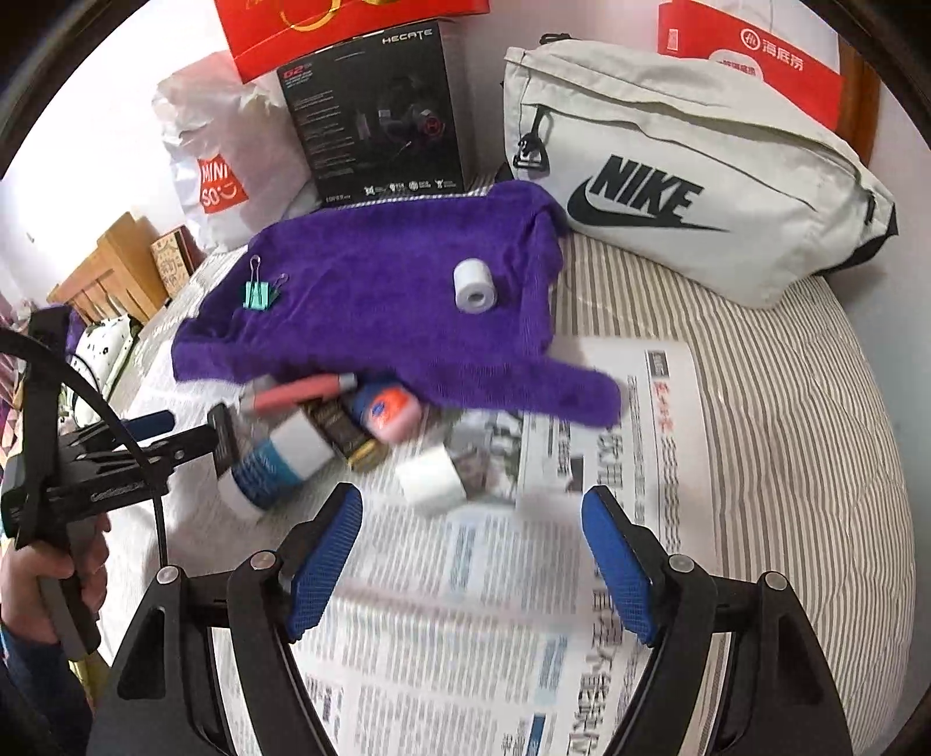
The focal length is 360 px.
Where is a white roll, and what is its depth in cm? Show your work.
Location: (475, 285)
Opposite edges: (454, 287), (494, 284)
Size in pixels = √((494 - 454)² + (287 - 284)²) = 40 px
True size ≈ 2.8 cm
Distance from the camera = focal length · true size / size in pixels = 360 · 2.8 / 40 = 25.2 cm
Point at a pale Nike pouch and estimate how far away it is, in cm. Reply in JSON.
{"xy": [699, 186], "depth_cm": 20.0}
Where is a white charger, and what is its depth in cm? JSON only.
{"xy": [434, 480], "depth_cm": 17.4}
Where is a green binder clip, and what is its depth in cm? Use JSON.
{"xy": [260, 294], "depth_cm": 30.4}
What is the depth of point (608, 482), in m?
0.184
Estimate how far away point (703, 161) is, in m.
0.188
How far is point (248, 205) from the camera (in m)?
0.356
